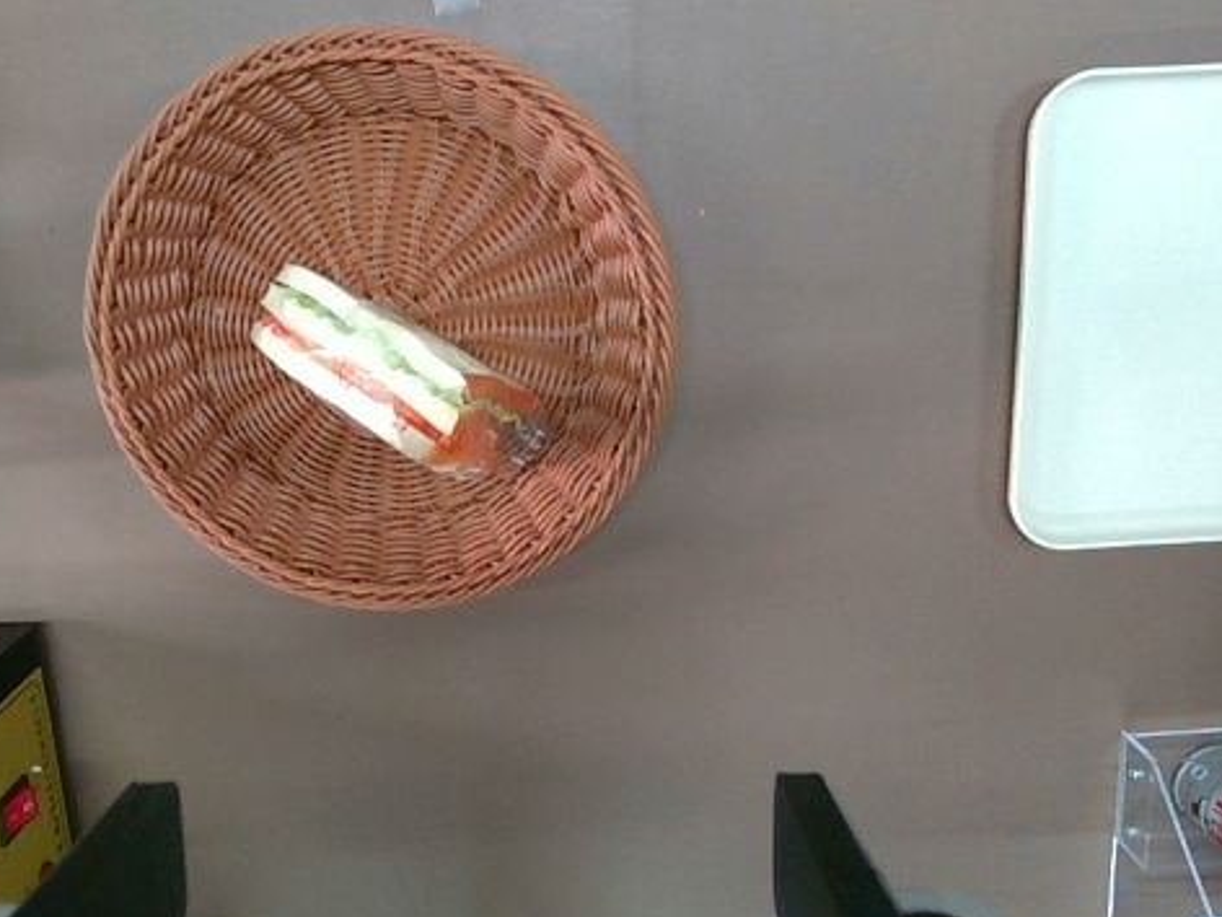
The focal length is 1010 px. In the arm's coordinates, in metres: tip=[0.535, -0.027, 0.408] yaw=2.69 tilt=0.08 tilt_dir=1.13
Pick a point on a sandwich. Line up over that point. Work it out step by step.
Sandwich: at (397, 371)
Going straight down, the gripper lands at: (518, 344)
Error right in the image ≈ -0.054 m
Error up in the image ≈ 0.002 m
Image right, in the arm's axes = (cos(yaw), sin(yaw)) = (cos(2.69), sin(2.69)) = (-0.900, 0.436)
Image up, in the arm's axes = (-sin(yaw), cos(yaw)) = (-0.436, -0.900)
Move = error right · image right + error up · image up = -0.054 · (-0.900, 0.436) + 0.002 · (-0.436, -0.900) = (0.048, -0.025) m
Goal = tip + move = (0.535, -0.027) + (0.048, -0.025) = (0.583, -0.052) m
Length of the move = √(0.048² + (-0.025)²) = 0.054 m
Lined up to begin with (within 0.02 m)? 0.054 ≥ 0.02, so no
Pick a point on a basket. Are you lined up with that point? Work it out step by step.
Basket: at (205, 462)
Going straight down, the gripper lands at: (518, 344)
Error right in the image ≈ -0.170 m
Error up in the image ≈ -0.060 m
Image right, in the arm's axes = (cos(yaw), sin(yaw)) = (cos(2.69), sin(2.69)) = (-0.900, 0.436)
Image up, in the arm's axes = (-sin(yaw), cos(yaw)) = (-0.436, -0.900)
Move = error right · image right + error up · image up = -0.170 · (-0.900, 0.436) + (-0.060) · (-0.436, -0.900) = (0.179, -0.020) m
Goal = tip + move = (0.535, -0.027) + (0.179, -0.020) = (0.714, -0.047) m
Length of the move = √(0.179² + (-0.020)²) = 0.180 m
Lined up (within 0.02 m)? 0.180 ≥ 0.02, so no
